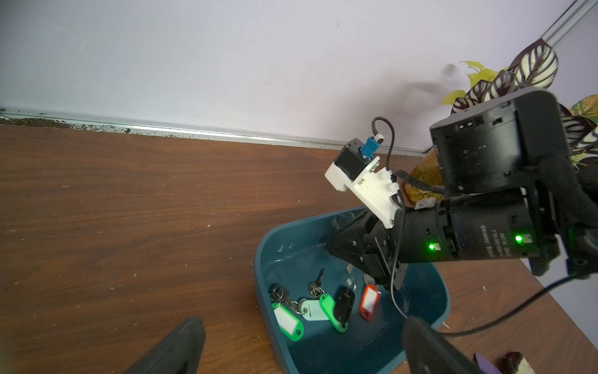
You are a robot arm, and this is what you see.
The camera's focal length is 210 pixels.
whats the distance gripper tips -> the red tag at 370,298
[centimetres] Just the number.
24.6
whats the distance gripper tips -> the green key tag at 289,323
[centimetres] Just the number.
17.2
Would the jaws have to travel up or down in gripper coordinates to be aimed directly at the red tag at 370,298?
down
